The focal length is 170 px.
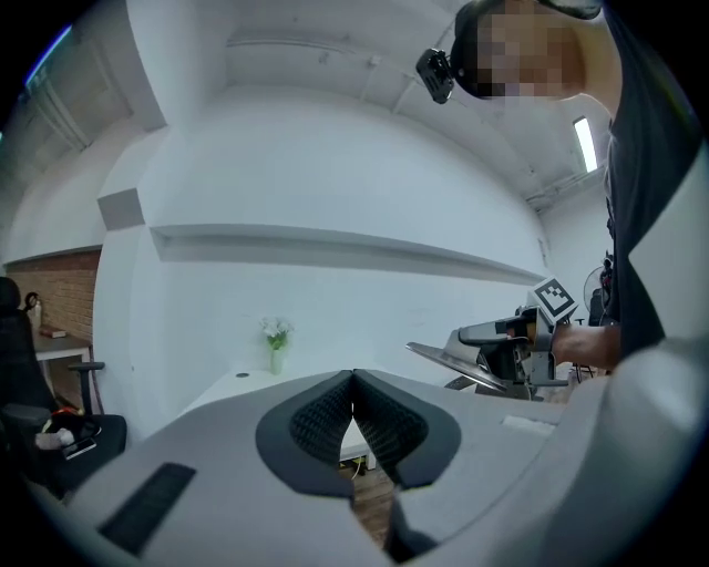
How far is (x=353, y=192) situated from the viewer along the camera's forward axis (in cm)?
93.2

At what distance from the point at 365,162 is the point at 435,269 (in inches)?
37.25

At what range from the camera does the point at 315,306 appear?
36.07 inches

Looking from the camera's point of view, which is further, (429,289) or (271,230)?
(429,289)

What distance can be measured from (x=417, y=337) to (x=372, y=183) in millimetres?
1071

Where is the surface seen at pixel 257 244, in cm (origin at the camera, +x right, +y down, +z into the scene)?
(-55.3, -22.4, 87.3)

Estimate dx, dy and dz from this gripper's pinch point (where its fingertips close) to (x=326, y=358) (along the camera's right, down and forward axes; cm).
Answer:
(-16.3, 36.9, 77.6)

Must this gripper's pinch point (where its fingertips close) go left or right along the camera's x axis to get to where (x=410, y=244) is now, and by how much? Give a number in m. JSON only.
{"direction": "right", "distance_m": 0.351}

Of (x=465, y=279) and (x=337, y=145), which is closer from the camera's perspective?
(x=337, y=145)

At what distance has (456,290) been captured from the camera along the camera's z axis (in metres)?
1.26

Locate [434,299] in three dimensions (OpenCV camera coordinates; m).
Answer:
(0.602, 0.123, 1.173)

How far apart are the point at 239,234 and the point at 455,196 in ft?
5.49

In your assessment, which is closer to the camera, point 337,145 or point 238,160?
point 238,160

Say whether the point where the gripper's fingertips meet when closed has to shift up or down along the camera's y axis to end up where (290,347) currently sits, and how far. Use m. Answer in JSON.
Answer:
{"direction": "down", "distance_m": 0.294}

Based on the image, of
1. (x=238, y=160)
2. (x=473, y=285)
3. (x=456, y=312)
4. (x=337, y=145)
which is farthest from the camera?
(x=473, y=285)

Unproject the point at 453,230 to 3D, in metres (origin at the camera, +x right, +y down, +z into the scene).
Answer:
(0.764, -0.402, 1.145)

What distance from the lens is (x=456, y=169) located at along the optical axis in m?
1.37

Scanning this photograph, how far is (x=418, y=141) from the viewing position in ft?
4.16

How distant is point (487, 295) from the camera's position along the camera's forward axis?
55.14 inches

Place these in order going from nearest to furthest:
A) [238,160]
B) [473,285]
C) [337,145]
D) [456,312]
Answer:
[238,160] → [337,145] → [456,312] → [473,285]

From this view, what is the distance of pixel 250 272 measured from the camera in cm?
83.9

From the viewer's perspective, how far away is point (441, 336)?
1145 millimetres

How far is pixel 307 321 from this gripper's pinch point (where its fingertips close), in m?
0.84

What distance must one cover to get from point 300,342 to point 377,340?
452mm

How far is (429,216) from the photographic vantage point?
108.6cm

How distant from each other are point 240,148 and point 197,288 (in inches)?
35.13

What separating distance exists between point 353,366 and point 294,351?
0.35 meters
